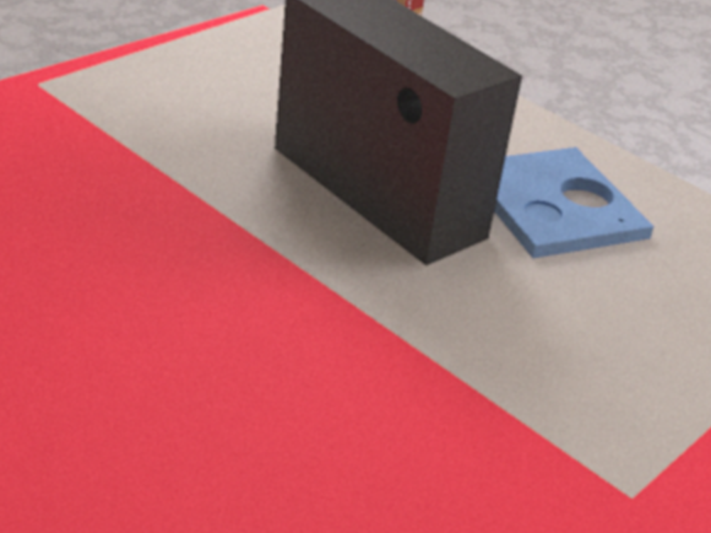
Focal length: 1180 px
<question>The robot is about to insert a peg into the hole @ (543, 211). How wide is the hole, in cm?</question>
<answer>about 3.3 cm</answer>
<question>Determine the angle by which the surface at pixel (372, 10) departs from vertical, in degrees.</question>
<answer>about 90 degrees</answer>
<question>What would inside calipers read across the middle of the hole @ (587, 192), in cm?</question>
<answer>about 4.8 cm</answer>
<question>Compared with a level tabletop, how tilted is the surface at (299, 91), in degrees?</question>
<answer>about 90 degrees</answer>
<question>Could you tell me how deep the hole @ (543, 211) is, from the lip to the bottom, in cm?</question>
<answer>about 0.4 cm</answer>
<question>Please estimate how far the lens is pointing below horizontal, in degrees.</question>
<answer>about 37 degrees</answer>
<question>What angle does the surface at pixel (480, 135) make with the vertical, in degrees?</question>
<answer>about 0 degrees</answer>
